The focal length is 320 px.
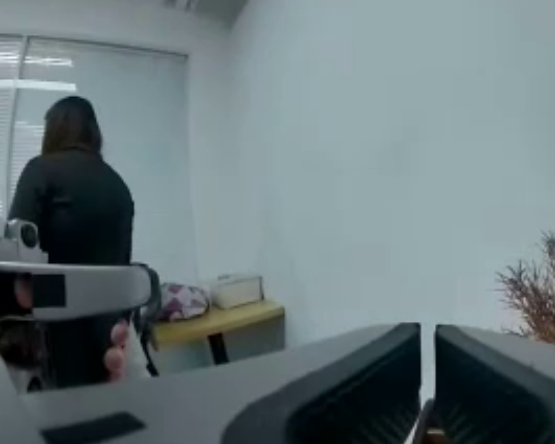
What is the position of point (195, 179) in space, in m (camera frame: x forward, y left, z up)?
(2.154, 0.523, 0.261)

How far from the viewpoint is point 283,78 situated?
4.604 feet

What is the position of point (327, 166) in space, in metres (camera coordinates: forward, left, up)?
(1.119, -0.169, 0.194)

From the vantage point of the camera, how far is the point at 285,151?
1.423 m

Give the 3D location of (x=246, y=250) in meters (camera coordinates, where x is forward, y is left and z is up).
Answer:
(2.069, 0.191, -0.171)

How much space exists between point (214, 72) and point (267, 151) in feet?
3.243

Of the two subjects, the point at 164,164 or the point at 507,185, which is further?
the point at 164,164

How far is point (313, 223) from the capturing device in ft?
4.131

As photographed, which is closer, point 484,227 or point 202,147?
point 484,227

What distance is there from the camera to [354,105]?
94.6cm

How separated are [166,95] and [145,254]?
38.84 inches

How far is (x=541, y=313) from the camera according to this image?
0.344m

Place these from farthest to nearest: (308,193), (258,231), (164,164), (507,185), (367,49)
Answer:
(164,164) > (258,231) > (308,193) > (367,49) > (507,185)

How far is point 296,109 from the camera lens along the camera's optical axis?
130.6 cm

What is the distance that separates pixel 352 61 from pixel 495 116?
55.8 centimetres

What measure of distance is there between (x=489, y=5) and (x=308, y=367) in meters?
0.764

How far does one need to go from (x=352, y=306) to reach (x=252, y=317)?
0.714 m

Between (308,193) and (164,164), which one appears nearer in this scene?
(308,193)

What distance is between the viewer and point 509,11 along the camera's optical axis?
0.436 m

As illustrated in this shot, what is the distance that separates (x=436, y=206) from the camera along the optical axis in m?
0.696

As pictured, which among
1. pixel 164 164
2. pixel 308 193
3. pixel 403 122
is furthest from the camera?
pixel 164 164

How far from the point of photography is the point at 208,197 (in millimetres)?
2170

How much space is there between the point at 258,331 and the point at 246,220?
0.685m
